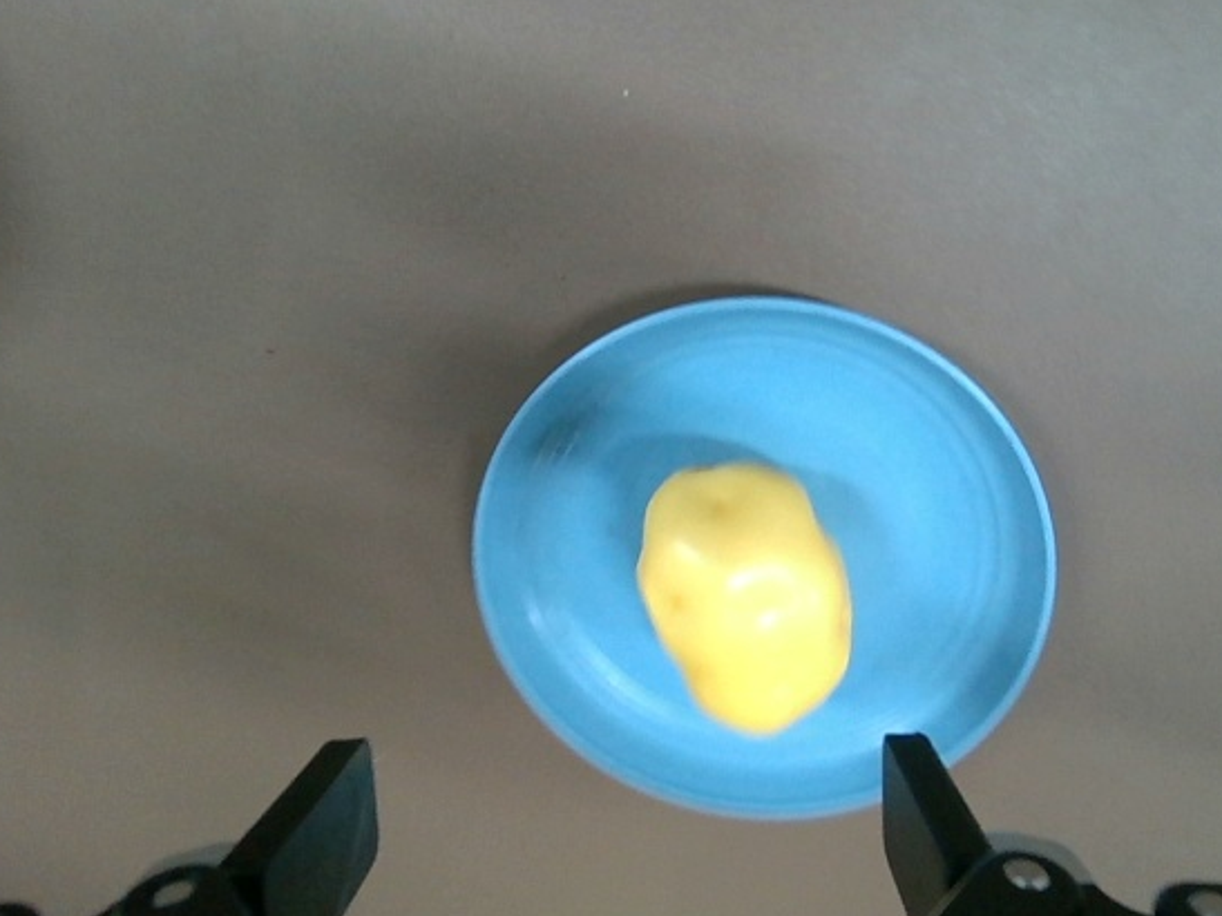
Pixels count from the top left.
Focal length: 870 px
Which of the yellow potato at (742,584) or the light-blue plate at (917,472) would be the wrong answer to 'which is bigger in real life?'
The yellow potato.
Should the robot plan a narrower path for the light-blue plate at (917,472) than for the yellow potato at (742,584)?
No.
To back away from the light-blue plate at (917,472), should the gripper move toward the left or right side of the image?
Left.
